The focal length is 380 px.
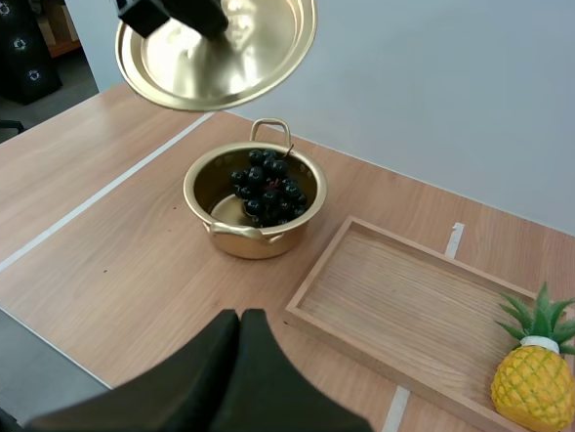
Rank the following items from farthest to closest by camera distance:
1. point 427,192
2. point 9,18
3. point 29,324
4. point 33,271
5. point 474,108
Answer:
point 9,18, point 427,192, point 474,108, point 33,271, point 29,324

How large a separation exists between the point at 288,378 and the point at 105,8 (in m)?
0.792

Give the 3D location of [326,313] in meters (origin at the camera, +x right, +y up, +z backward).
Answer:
(0.041, -0.102, -0.396)

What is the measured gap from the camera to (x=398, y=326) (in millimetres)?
388

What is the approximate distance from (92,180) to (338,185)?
355mm

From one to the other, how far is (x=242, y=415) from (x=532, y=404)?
33.0cm

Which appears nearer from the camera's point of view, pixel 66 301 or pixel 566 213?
pixel 66 301

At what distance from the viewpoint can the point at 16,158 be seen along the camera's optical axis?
0.562 m

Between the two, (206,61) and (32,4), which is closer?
(206,61)

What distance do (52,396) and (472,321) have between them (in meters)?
1.085

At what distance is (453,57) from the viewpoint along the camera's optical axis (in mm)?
442

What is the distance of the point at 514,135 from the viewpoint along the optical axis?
1.519ft

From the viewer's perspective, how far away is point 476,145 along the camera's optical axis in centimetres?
49.4

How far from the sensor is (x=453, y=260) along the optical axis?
434 millimetres

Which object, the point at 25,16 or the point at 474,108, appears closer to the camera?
the point at 474,108

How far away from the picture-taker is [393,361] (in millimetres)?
349

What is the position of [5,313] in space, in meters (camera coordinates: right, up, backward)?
(-0.296, -0.102, -0.389)

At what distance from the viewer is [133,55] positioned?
311 millimetres

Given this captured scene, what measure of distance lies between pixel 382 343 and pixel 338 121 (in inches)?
13.35

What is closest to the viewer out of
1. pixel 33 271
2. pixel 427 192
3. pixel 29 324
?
pixel 29 324

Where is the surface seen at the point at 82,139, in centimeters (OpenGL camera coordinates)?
(-33.1, 12.4, -60.6)

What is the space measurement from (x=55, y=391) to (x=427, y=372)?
1051mm

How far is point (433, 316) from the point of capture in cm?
39.9
